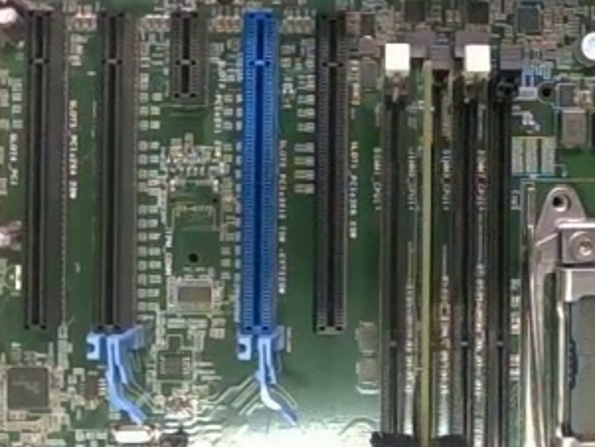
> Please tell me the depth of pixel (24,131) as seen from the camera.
9.3 inches.
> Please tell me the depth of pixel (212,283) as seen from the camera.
9.3 inches.
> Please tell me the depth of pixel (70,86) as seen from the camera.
9.3 inches.
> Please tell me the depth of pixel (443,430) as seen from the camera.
9.1 inches.
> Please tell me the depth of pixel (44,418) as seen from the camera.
9.5 inches.
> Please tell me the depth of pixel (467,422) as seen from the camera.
9.1 inches.
